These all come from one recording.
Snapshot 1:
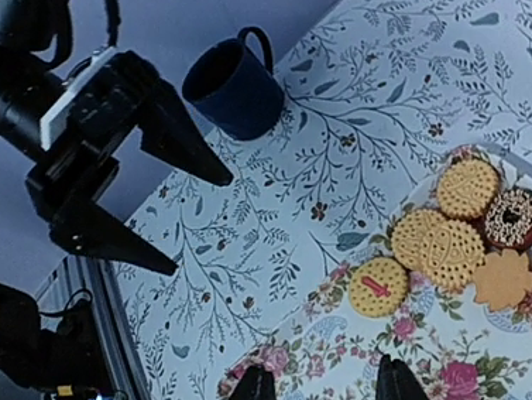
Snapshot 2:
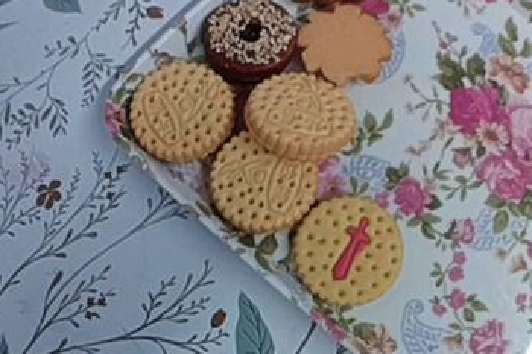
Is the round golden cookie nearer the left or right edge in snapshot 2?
Right.

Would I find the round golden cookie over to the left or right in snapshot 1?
Right.

